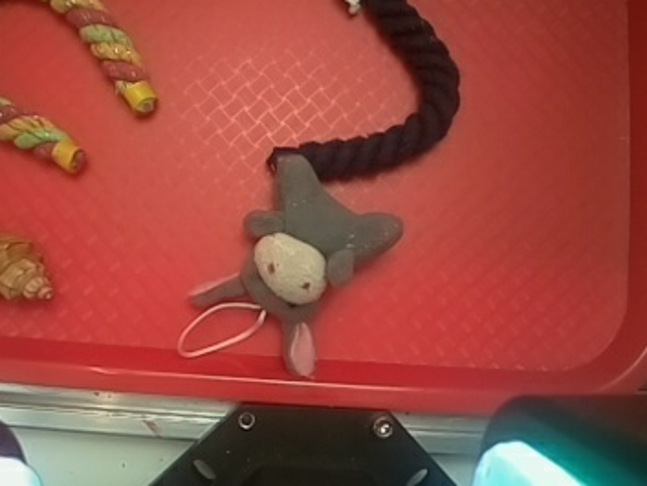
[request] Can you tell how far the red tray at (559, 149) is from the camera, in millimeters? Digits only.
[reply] 295
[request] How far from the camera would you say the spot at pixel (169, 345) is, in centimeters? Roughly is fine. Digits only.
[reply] 27
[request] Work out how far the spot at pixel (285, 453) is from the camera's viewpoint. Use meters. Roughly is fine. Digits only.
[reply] 0.25
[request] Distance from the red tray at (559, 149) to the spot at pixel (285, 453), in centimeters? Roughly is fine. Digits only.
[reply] 19
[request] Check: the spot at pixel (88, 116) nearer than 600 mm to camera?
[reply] Yes
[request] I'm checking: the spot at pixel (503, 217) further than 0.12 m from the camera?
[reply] Yes
